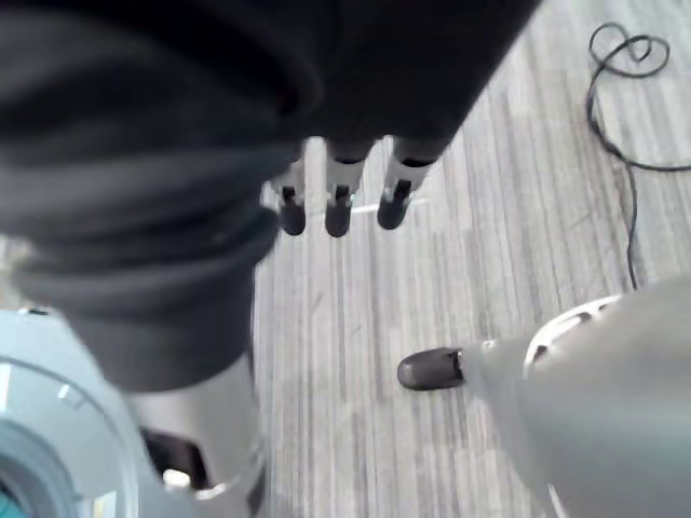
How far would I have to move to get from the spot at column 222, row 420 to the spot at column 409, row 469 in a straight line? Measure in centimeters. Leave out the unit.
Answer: 60.6
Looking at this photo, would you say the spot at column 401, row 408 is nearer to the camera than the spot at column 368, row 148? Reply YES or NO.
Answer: NO
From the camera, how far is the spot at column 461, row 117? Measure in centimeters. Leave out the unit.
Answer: 7.8
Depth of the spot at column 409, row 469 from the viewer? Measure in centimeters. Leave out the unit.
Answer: 56.1
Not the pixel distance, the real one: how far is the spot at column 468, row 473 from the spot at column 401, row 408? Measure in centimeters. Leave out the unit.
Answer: 14.1
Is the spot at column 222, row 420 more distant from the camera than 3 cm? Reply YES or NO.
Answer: YES
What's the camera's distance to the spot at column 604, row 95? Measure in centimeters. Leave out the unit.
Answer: 59.6
